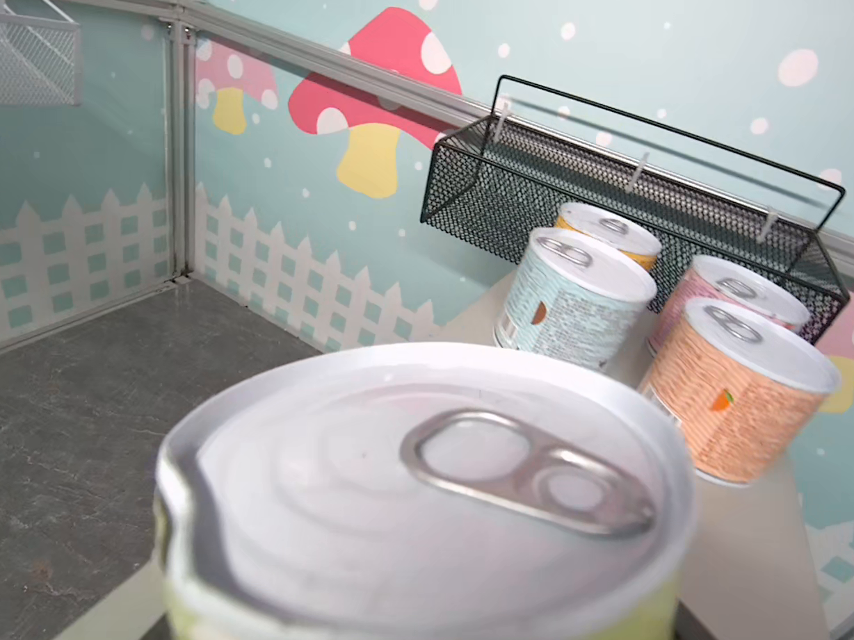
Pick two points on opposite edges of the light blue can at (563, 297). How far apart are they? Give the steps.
Actual size ≈ 6.6 cm
Edges: (514, 279), (632, 324)
Apparent size = sqrt((632 - 514)^2 + (324 - 279)^2) = 126 px
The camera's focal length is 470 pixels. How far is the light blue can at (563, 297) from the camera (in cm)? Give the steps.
Depth = focal length * actual size / apparent size = 470 * 6.6 / 126 = 24.6 cm
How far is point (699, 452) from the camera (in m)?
0.235
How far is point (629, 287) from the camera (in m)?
0.250
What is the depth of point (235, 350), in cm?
75.4
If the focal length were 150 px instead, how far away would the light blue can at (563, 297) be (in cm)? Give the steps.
Depth = focal length * actual size / apparent size = 150 * 6.6 / 126 = 7.9 cm
